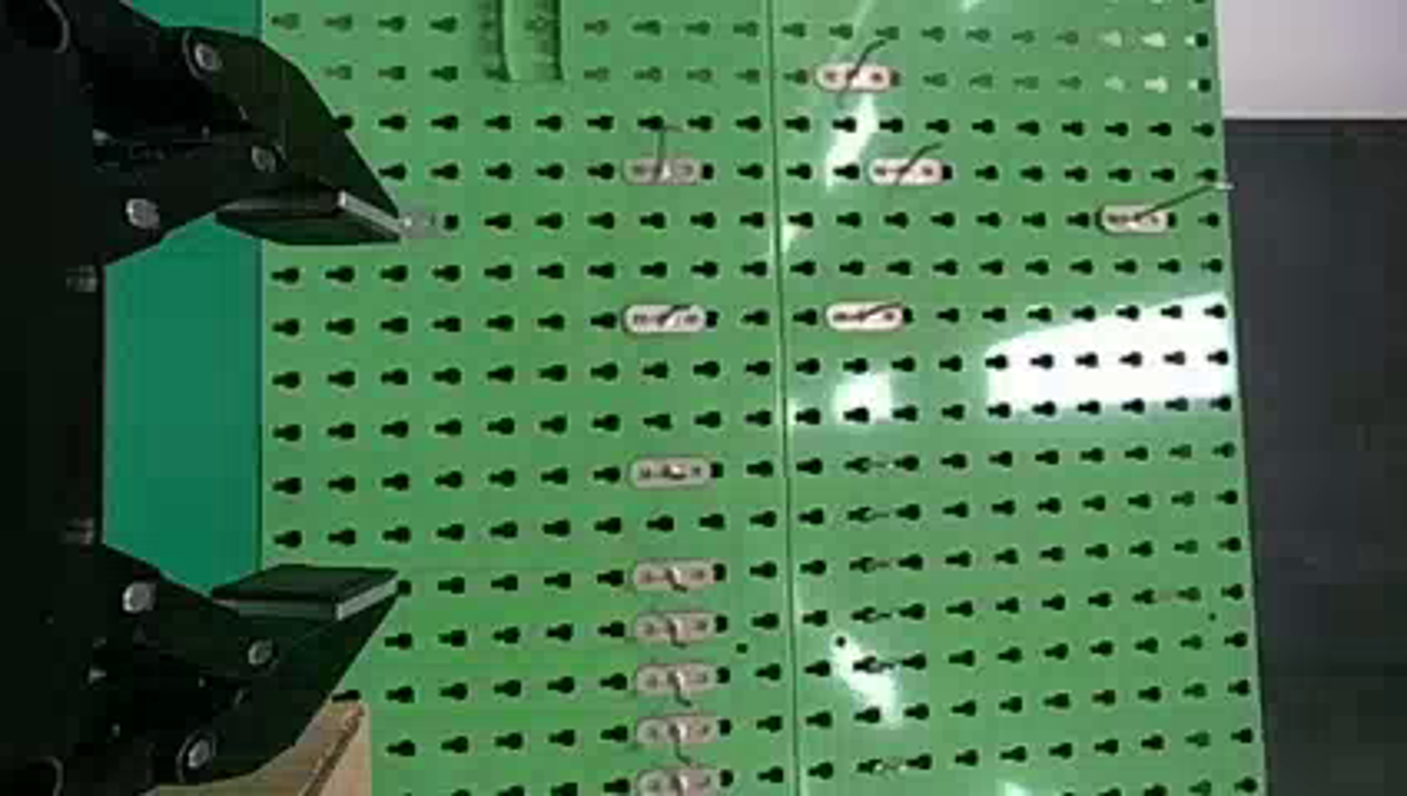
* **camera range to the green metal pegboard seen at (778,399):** 70.1 centimetres
